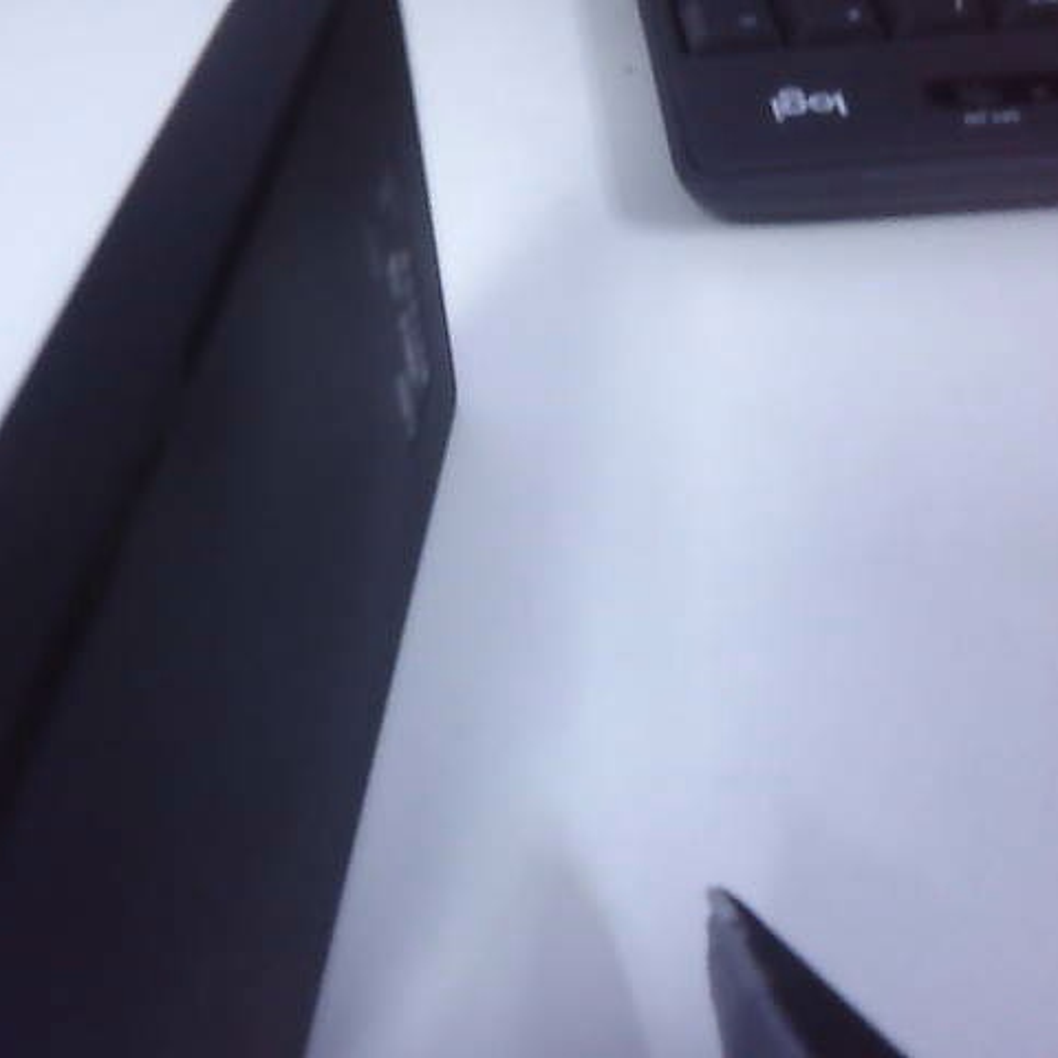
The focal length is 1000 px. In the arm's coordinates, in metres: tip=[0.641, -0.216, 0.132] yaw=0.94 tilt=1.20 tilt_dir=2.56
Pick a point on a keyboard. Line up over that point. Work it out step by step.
Keyboard: pixel (807, 109)
Where the gripper would land: (371, 1022)
Offset right in the picture ≈ 0.076 m
Offset up in the picture ≈ 0.145 m
Picture right, in the arm's axes = (cos(yaw), sin(yaw)) = (cos(0.94), sin(0.94)) = (0.590, 0.808)
Picture up, in the arm's axes = (-sin(yaw), cos(yaw)) = (-0.808, 0.590)
Move = offset right · picture right + offset up · picture up = 0.076 · (0.590, 0.808) + 0.145 · (-0.808, 0.590) = (-0.072, 0.147) m
New position = tip + move = (0.641, -0.216) + (-0.072, 0.147) = (0.569, -0.069) m
Length of the move = √((-0.072)² + 0.147²) = 0.164 m
Lined up to begin with (within 0.02 m)? 0.164 ≥ 0.02, so no
